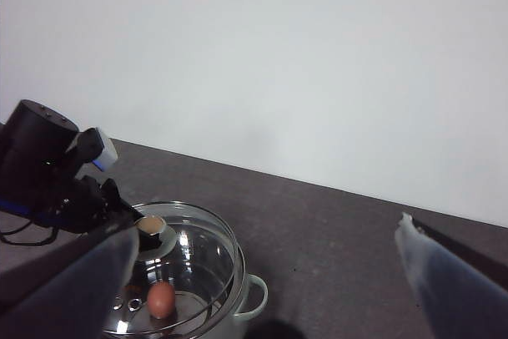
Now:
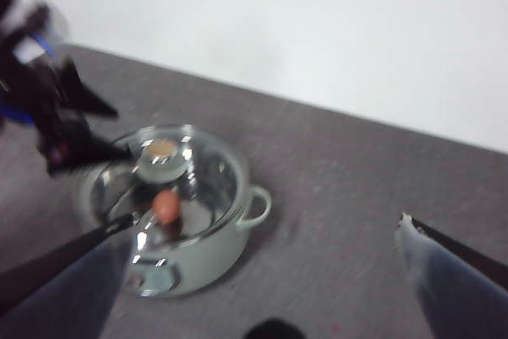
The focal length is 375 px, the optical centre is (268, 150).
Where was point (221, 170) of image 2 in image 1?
[218, 255]
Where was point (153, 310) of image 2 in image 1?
out of view
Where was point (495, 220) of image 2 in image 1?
hidden
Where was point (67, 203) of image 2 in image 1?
hidden
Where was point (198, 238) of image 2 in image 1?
[193, 336]
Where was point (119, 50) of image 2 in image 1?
[122, 136]
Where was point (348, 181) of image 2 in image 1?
[347, 262]
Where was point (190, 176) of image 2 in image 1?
[186, 265]
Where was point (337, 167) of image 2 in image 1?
[335, 247]
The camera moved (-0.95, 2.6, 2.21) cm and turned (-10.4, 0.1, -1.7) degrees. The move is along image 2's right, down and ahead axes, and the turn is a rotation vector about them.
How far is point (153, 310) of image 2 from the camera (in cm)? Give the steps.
In image 1: out of view, so can't triangulate
Estimated depth ≈ 53.5 cm
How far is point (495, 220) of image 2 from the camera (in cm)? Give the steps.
In image 1: hidden, so can't triangulate
Estimated depth ≈ 69.6 cm
